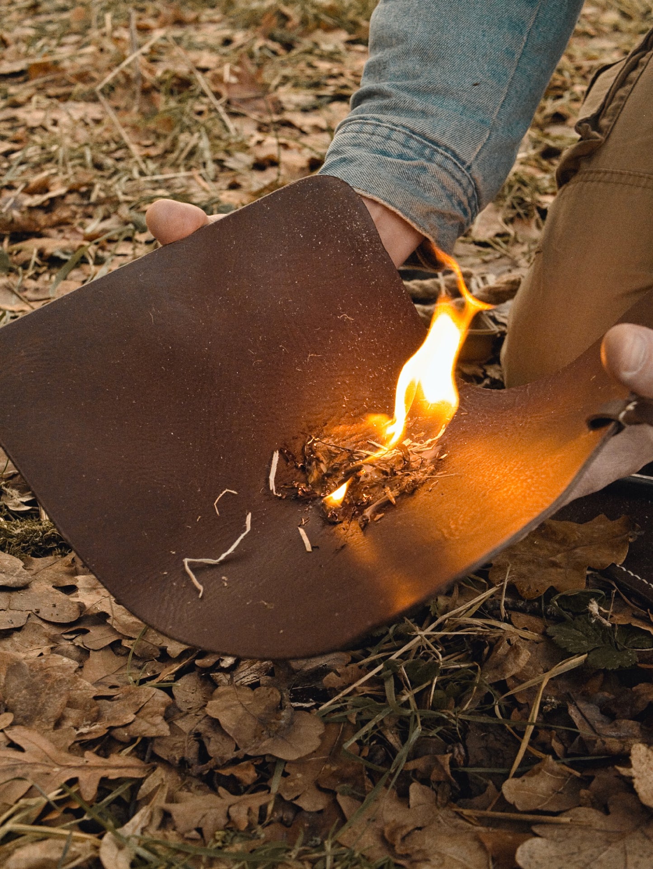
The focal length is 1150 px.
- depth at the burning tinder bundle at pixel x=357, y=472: 615 mm.
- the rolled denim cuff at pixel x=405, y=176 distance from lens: 719 mm.
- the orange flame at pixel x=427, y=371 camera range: 657 mm.
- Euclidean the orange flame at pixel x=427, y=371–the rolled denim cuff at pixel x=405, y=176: 140 mm.
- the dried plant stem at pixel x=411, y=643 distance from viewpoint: 620 mm.
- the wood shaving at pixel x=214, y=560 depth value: 590 mm.
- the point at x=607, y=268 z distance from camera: 747 mm.
